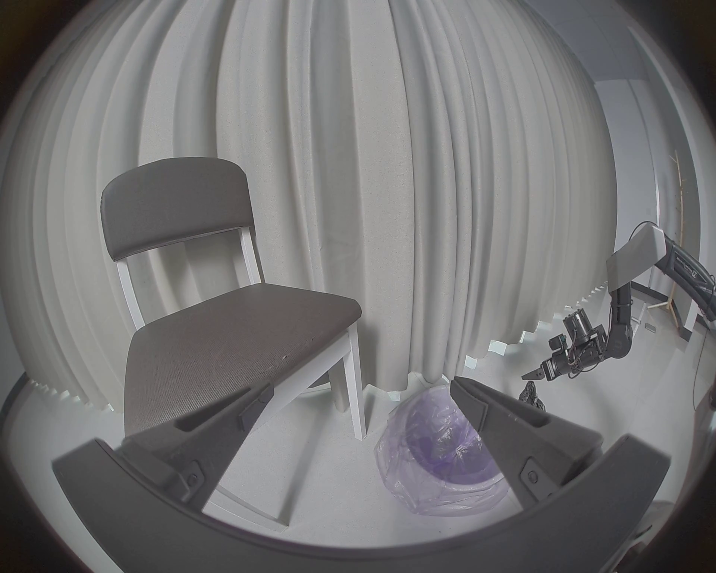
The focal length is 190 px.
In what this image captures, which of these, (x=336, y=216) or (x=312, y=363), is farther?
(x=336, y=216)

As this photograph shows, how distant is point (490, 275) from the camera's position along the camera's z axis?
0.613 meters

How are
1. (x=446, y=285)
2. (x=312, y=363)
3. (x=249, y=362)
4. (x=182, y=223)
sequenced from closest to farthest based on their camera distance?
(x=249, y=362)
(x=312, y=363)
(x=182, y=223)
(x=446, y=285)

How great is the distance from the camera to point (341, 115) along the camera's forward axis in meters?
0.366

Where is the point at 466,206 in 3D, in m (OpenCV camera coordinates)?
(0.287, -0.210, 0.441)

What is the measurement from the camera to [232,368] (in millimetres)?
180

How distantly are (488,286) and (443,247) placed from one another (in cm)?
30.5

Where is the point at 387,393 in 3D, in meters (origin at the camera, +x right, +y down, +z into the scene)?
(0.111, 0.386, 0.648)

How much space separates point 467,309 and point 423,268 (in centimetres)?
19.5

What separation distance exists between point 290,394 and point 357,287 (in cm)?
33.2

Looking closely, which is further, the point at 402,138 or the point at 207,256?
the point at 207,256

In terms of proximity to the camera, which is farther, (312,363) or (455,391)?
(312,363)

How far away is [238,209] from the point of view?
45.0 cm

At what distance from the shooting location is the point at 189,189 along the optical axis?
33.7cm

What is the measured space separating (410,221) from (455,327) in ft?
1.184

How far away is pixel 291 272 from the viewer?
49.9cm

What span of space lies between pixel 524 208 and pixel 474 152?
389 millimetres

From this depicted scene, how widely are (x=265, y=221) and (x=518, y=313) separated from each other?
3.414 ft

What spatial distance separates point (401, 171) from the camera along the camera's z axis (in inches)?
16.35

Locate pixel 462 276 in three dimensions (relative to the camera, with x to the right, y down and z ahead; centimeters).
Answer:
(30.0, -3.2, 50.6)

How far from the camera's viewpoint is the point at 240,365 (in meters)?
0.187

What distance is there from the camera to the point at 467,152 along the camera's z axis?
39.4 centimetres

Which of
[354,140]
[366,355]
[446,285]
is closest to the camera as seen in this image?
[354,140]
